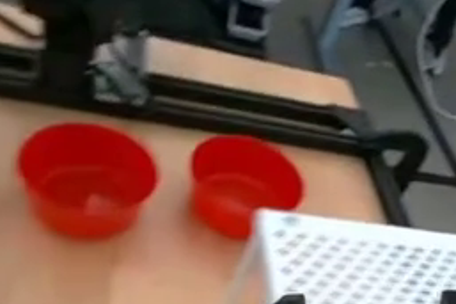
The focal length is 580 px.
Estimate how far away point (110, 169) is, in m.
0.555
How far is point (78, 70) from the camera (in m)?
0.590
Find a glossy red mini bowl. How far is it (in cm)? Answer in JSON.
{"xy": [86, 168], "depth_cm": 55.0}
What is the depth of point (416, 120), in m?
2.699
